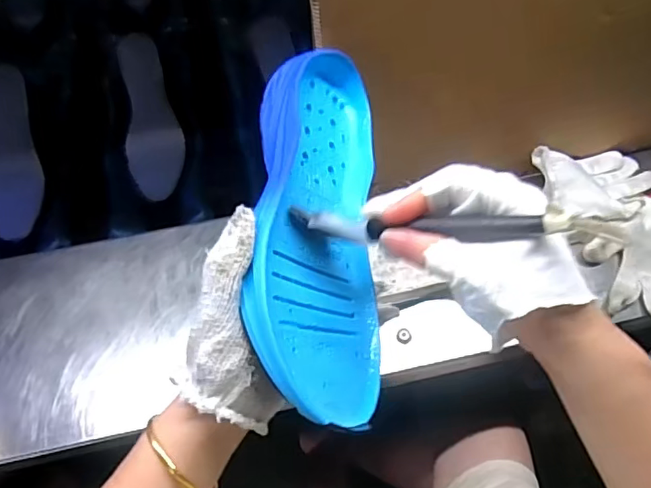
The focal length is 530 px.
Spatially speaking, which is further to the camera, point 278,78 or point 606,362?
point 278,78

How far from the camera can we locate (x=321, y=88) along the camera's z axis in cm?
40.4

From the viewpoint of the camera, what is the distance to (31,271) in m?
0.629

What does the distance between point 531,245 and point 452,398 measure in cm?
66.5

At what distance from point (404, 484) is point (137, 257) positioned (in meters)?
0.586

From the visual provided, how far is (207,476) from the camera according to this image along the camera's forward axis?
12.59 inches

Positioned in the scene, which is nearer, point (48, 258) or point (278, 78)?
point (278, 78)

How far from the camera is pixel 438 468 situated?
0.712 m

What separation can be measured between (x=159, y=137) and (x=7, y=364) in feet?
1.135

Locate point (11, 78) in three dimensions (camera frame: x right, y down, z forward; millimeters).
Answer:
(-428, -226, 723)

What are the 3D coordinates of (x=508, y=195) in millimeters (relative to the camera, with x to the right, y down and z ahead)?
(96, -26, 278)

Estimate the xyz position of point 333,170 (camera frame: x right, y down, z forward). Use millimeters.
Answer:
(6, -53, 384)

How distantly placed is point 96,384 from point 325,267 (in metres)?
0.341

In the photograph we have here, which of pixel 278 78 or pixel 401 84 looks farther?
pixel 401 84

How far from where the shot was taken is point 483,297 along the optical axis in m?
0.263

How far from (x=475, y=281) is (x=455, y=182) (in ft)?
0.185

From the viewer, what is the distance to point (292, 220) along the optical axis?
34.3 cm

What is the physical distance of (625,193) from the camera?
64.3cm

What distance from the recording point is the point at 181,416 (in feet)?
1.015

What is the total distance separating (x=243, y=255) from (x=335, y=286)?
78 millimetres

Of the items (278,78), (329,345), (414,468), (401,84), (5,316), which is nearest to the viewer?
(329,345)

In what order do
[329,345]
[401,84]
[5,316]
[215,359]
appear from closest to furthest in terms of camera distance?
[215,359] → [329,345] → [401,84] → [5,316]

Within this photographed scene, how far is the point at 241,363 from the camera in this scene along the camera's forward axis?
0.306 metres
